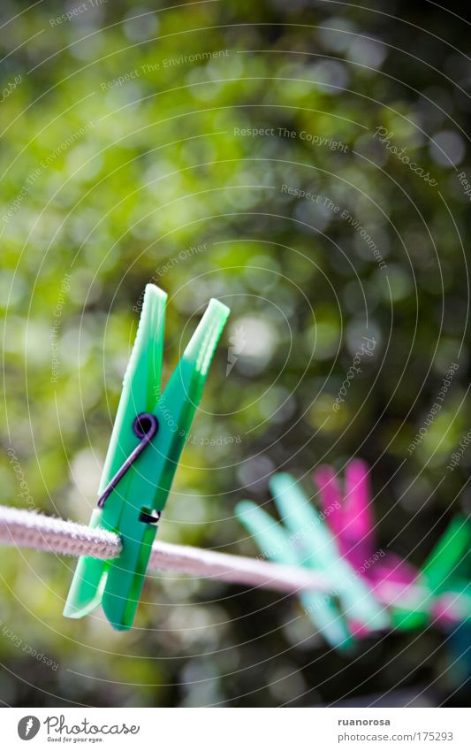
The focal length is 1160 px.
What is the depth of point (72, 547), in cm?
23.4
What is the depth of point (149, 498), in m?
0.248
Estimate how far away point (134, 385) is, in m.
0.253
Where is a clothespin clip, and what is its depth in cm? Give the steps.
Location: (143, 459)
Edge pixels: (106, 616), (212, 300)
Size in pixels = sqrt((212 - 106)^2 + (616 - 300)^2) = 333 px
Real size: about 7.2 cm
Distance from the camera = focal length * real size / size in pixels = 1160 * 7.2 / 333 = 25.1 cm
